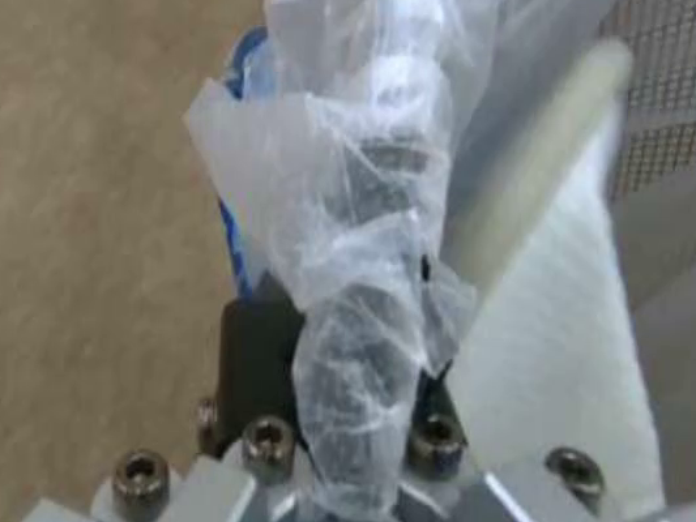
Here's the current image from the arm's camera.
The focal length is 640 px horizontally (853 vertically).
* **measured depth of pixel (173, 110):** 19 in
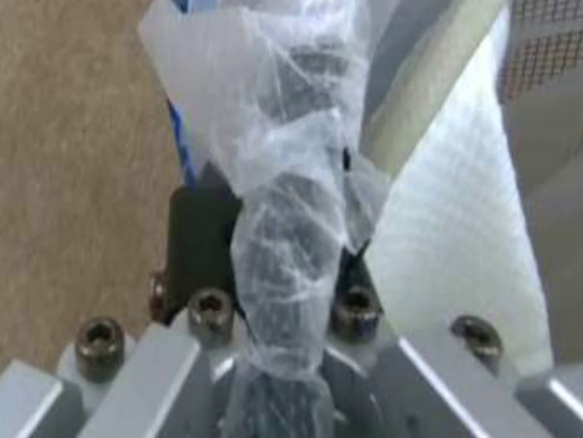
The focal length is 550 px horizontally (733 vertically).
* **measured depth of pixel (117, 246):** 16 in
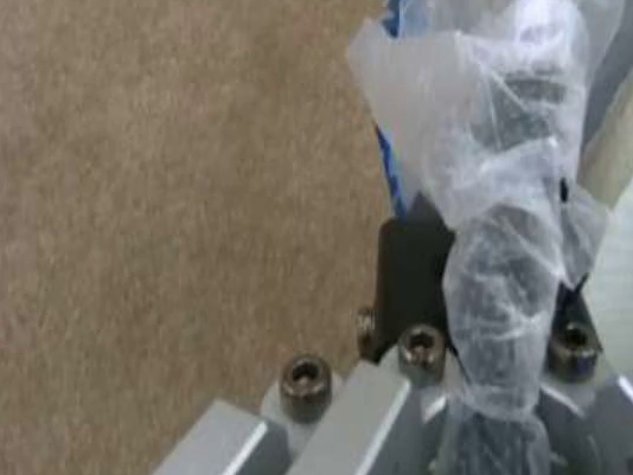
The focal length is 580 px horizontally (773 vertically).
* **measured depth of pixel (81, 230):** 18 in
